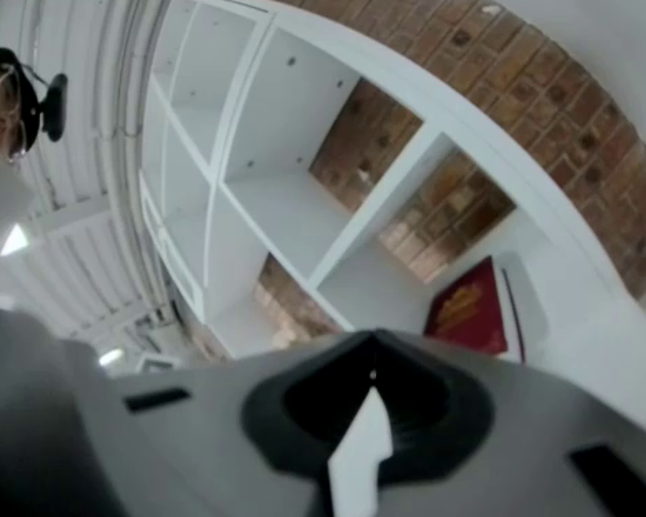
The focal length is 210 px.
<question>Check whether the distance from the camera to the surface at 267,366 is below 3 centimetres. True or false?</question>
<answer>false</answer>
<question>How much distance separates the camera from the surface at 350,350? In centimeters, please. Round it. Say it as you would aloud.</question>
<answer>eight centimetres</answer>
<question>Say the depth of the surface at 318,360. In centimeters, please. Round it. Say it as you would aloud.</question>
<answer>seven centimetres</answer>
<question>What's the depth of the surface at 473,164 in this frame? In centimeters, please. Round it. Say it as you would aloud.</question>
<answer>thirty-five centimetres</answer>
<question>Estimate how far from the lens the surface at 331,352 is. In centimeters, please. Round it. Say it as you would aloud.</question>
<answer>seven centimetres</answer>
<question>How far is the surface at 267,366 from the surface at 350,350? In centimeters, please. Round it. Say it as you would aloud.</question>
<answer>three centimetres</answer>
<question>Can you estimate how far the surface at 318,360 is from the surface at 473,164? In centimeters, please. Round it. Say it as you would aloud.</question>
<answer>fifty centimetres</answer>
